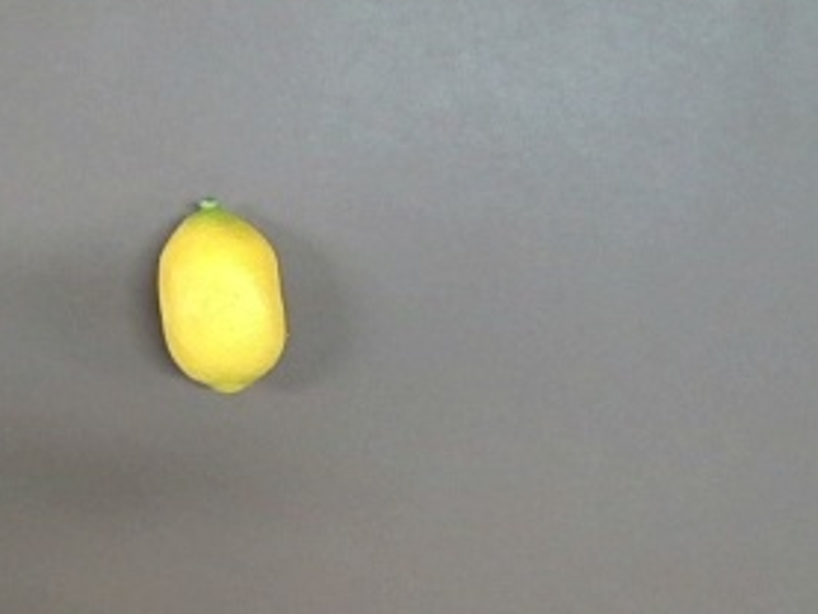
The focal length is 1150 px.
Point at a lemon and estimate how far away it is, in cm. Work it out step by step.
Location: (217, 278)
Edge pixels: (222, 208), (222, 391)
Size in pixels = 391 - 208 = 183 px
Actual size ~ 8.7 cm
Depth = focal length * actual size / size in pixels = 1150 * 8.7 / 183 = 54.7 cm
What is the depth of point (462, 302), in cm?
58.4
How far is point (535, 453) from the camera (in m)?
0.599
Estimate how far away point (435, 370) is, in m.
0.591
